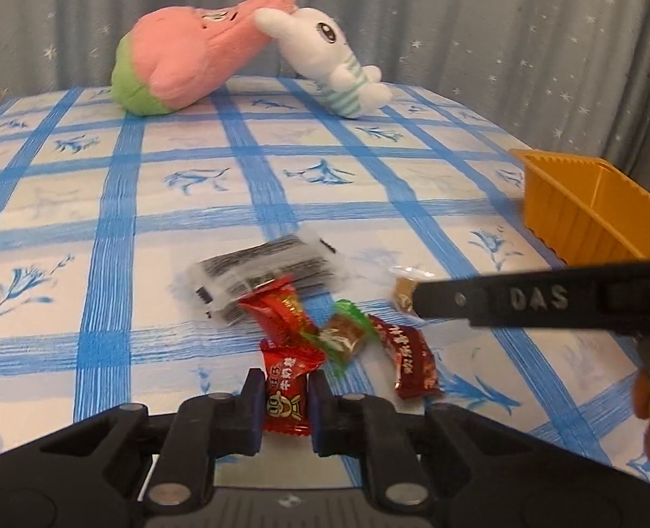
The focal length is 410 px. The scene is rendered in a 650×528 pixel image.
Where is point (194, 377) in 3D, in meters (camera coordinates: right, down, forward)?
(-0.061, 0.053, 0.179)

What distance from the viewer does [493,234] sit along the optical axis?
1.084ft

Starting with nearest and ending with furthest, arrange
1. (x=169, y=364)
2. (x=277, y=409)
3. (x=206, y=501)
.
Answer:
(x=206, y=501), (x=277, y=409), (x=169, y=364)

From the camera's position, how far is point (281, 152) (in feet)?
1.24

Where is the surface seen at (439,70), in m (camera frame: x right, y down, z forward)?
(0.260, -0.425, 0.803)

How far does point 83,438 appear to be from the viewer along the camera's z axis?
0.235 ft

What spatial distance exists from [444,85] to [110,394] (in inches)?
35.00

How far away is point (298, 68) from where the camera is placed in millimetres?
436

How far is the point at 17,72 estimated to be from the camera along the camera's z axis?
48.4cm

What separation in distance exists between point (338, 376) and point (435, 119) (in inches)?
19.44

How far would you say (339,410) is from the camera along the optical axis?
0.10 meters

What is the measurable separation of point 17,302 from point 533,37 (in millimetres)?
1165

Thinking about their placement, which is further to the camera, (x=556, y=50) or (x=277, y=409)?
(x=556, y=50)

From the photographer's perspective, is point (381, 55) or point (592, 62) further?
point (592, 62)

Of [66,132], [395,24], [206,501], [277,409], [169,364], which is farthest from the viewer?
[395,24]

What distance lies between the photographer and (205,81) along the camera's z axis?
40.9 centimetres

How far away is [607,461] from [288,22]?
18.94 inches

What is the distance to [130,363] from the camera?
177 mm

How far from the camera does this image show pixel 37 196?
0.27m

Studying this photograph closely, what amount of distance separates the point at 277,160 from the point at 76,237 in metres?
0.19

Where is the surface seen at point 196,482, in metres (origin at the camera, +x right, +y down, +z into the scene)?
(-0.022, 0.038, 0.060)

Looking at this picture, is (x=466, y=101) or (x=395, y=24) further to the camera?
(x=466, y=101)

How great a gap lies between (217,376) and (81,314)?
8.7 cm
